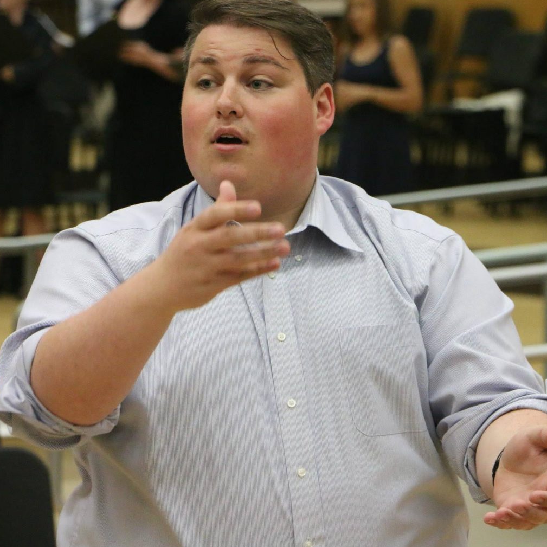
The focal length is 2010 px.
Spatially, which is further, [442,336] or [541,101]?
[541,101]

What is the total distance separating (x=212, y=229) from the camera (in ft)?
7.48

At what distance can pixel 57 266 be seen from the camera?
2.85 m

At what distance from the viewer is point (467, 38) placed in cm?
1800

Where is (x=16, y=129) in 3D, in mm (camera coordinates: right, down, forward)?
(-1204, -673, 9429)

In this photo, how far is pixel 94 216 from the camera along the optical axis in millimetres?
11820

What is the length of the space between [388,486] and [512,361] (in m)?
0.30

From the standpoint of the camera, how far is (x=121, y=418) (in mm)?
2774

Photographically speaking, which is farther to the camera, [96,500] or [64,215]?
[64,215]

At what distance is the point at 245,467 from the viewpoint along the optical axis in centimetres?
278

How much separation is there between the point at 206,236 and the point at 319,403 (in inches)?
26.0

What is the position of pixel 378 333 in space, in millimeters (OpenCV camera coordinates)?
(154, 88, 2955)

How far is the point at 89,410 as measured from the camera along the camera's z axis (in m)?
2.51

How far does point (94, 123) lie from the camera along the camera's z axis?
742 inches

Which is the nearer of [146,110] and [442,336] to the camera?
[442,336]

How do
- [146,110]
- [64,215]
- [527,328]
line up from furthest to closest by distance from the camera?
[64,215], [146,110], [527,328]

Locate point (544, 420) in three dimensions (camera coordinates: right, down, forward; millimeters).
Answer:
(377, 206, 2807)

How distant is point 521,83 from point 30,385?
1261cm

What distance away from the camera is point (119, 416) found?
2.76 m

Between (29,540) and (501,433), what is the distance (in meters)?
0.67

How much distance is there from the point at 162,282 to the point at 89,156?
55.1 feet

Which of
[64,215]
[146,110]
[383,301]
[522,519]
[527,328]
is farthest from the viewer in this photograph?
[64,215]

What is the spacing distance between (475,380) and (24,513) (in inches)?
27.2
